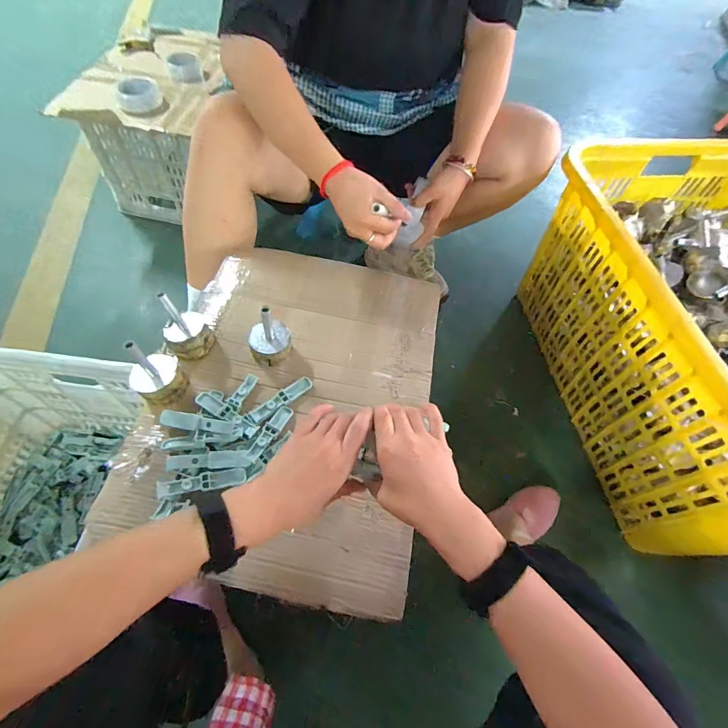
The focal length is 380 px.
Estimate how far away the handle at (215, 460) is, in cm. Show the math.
Endpoints: (165, 463), (252, 458)
True span ≈ 11.0 cm
Apparent span = √((252 - 165)² + (463 - 458)²) = 87 px
Distance = focal length · true span / apparent span = 380 · 11.0 / 87 = 48.0 cm
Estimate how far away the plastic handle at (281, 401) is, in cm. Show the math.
Endpoints: (249, 422), (310, 380)
True span ≈ 10.8 cm
Apparent span = √((310 - 249)² + (422 - 380)²) = 74 px
Distance = focal length · true span / apparent span = 380 · 10.8 / 74 = 55.5 cm
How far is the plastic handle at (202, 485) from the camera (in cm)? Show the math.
Endpoints: (156, 490), (246, 474)
True span ≈ 11.1 cm
Apparent span = √((246 - 156)² + (490 - 474)²) = 91 px
Distance = focal length · true span / apparent span = 380 · 11.1 / 91 = 46.4 cm
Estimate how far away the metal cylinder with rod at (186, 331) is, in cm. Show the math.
Endpoints: (159, 294), (204, 356)
True span ≈ 11.3 cm
Apparent span = √((204 - 159)² + (356 - 294)²) = 77 px
Distance = focal length · true span / apparent span = 380 · 11.3 / 77 = 55.8 cm
